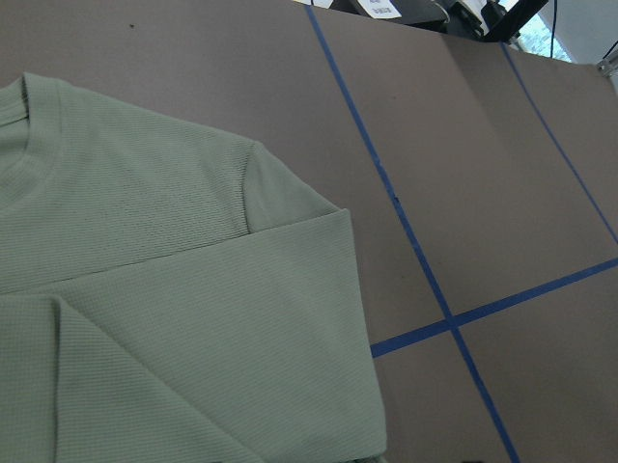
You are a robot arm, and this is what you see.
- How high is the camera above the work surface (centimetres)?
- 28.8 centimeters
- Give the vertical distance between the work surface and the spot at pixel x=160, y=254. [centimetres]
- 0.0 centimeters
